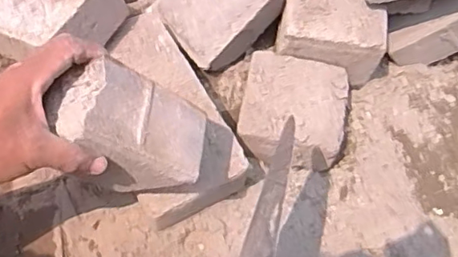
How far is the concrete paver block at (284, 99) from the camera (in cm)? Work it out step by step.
Edges: (316, 61), (294, 166)
Actual span ≈ 11.5 cm
Apparent span = √((316 − 294)² + (166 − 61)²) = 107 px
Focal length ≈ 560 px
Depth = focal length × actual span ÷ apparent span = 560 × 11.5 ÷ 107 = 60.2 cm
